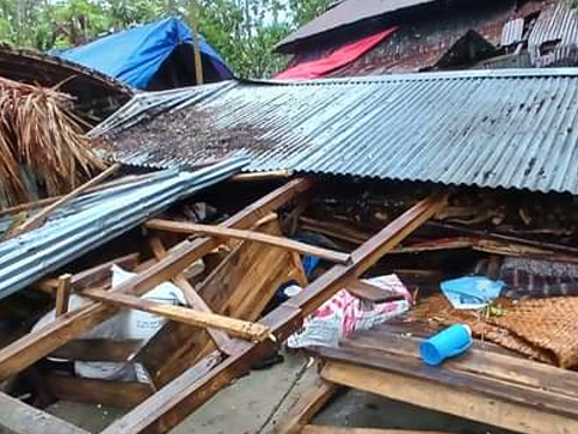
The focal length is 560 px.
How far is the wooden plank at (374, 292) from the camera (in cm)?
337.1
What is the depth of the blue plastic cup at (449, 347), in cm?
298.8
